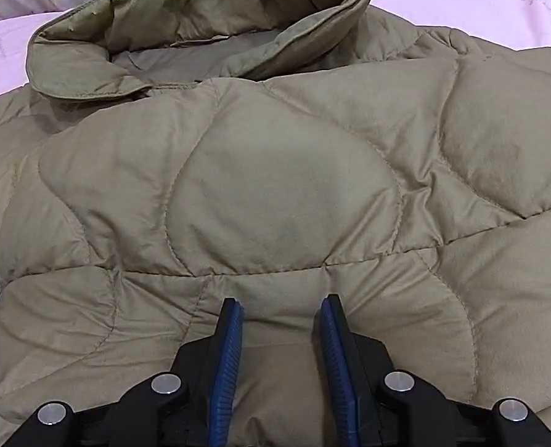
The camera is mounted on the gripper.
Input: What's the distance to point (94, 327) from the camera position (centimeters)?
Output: Roughly 11.7 centimeters.
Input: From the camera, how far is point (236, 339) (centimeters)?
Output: Roughly 10.1 centimeters.
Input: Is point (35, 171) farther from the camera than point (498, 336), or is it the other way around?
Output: Point (35, 171).
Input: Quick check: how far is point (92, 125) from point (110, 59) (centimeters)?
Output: Roughly 15.3 centimeters.
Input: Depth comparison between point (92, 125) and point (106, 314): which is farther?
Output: Point (92, 125).
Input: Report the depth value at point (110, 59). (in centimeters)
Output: Roughly 27.2 centimeters.
